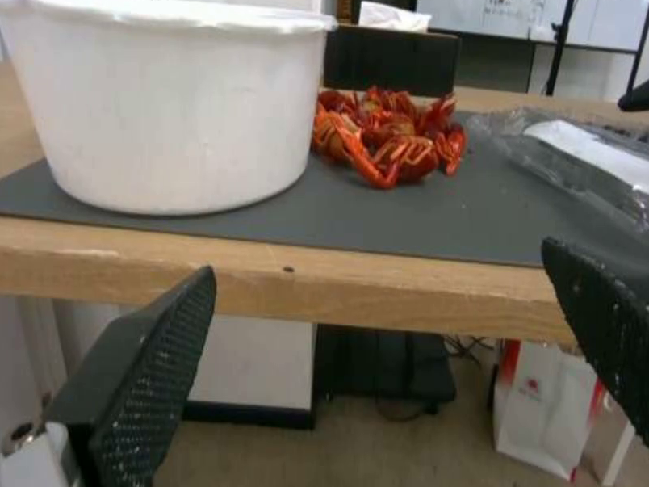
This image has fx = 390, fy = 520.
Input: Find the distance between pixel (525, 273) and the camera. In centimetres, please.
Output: Approximately 22 cm.
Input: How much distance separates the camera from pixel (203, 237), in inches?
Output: Approximately 9 in.
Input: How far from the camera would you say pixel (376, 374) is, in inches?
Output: Approximately 48 in.
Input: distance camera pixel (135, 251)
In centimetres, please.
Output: Approximately 22 cm.
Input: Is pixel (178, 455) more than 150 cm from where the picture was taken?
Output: No.
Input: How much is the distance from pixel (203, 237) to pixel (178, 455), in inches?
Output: Approximately 39 in.
